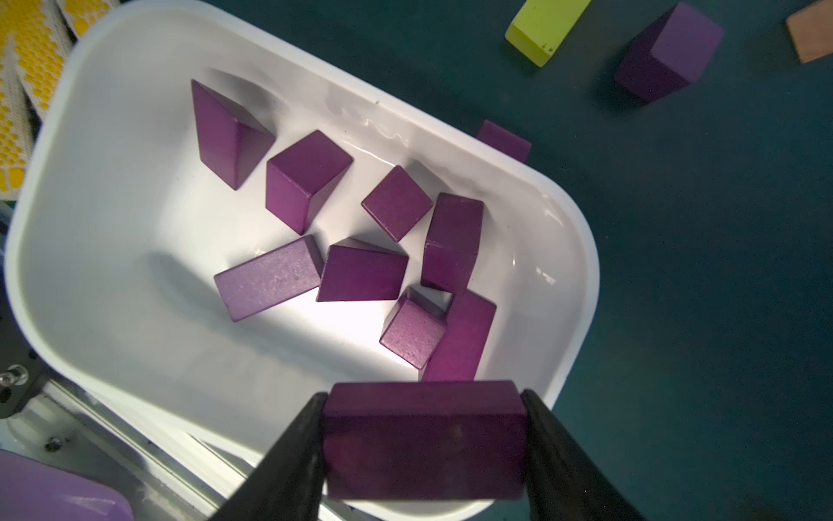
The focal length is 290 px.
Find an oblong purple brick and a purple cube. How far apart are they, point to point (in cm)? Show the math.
Oblong purple brick: pixel (362, 268), depth ≈ 16.5 cm
Purple cube: pixel (305, 172), depth ≈ 16.6 cm
Gap in the image plane ≈ 6.0 cm
Depth gap = 16.6 − 16.5 = 0.1 cm
Straight-line distance = √(gap in the image plane² + depth gap²) = √(6.0² + 0.1²) = 6.0 cm
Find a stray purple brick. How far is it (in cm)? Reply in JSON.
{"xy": [282, 274], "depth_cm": 17.5}
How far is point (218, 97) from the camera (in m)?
0.154
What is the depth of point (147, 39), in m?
0.131
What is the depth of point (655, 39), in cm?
16.0
